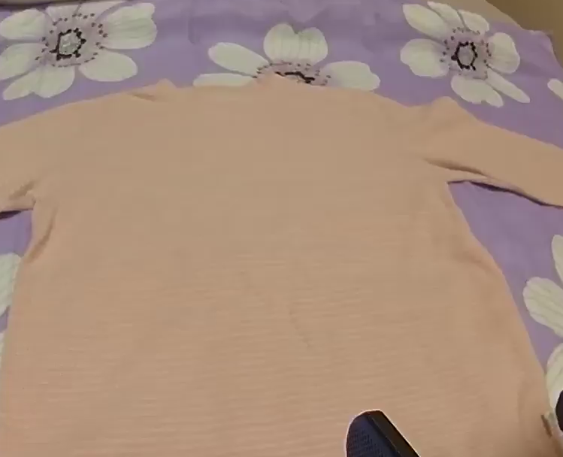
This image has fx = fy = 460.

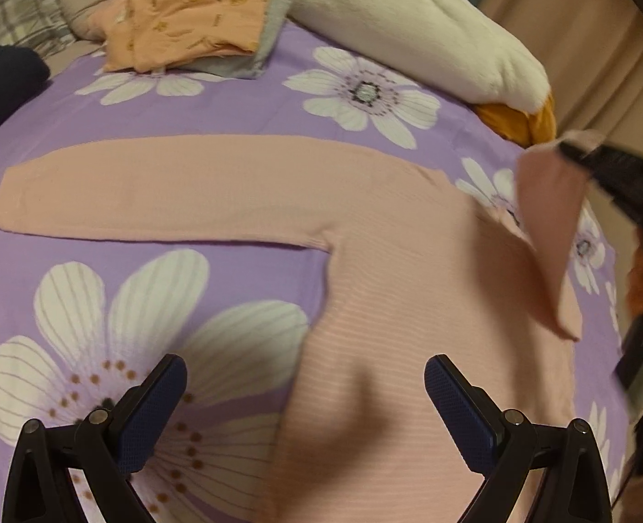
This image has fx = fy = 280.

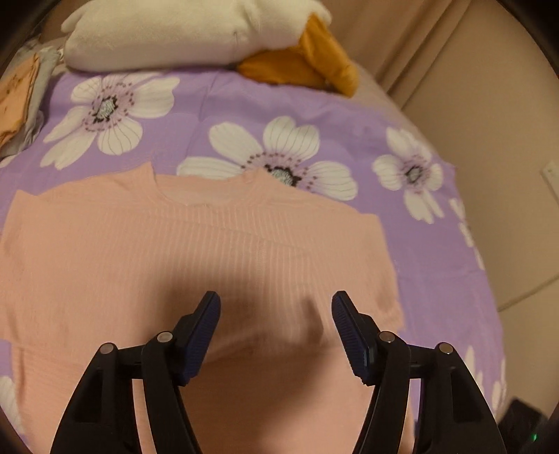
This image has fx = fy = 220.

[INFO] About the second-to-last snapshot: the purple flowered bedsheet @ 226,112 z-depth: 281 millimetres
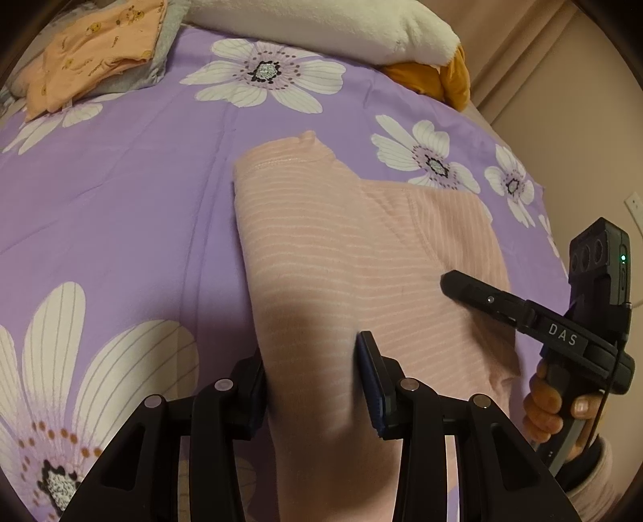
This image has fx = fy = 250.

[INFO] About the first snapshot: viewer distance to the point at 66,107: 453 millimetres
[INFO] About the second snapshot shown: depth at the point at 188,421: 126 millimetres
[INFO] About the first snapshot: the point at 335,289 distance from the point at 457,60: 519 millimetres
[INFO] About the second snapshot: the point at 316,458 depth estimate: 137 millimetres
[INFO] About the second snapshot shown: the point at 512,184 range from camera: 417 millimetres
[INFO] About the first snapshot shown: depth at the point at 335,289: 330 millimetres
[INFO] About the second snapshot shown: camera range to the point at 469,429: 67 millimetres
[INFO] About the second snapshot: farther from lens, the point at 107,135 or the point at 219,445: the point at 107,135
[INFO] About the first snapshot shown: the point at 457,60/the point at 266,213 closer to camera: the point at 266,213
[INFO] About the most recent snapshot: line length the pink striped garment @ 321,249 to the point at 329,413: 75 millimetres
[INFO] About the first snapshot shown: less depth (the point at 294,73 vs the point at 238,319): the point at 238,319
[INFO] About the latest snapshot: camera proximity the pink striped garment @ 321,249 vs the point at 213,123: the pink striped garment @ 321,249
